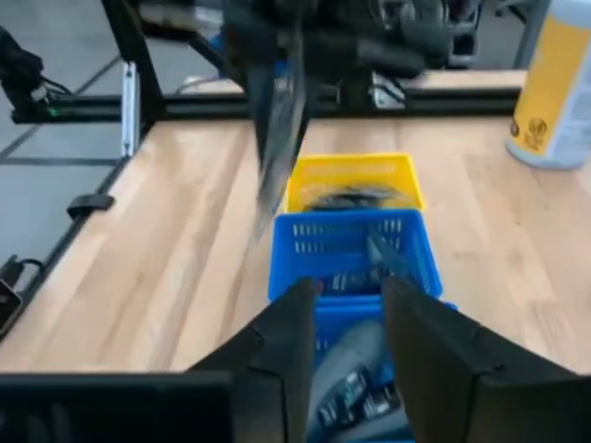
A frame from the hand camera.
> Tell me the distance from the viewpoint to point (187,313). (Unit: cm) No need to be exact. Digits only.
41
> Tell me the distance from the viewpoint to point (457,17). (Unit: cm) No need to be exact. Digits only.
199
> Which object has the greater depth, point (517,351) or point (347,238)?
point (347,238)
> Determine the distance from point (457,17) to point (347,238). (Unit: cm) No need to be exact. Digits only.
203
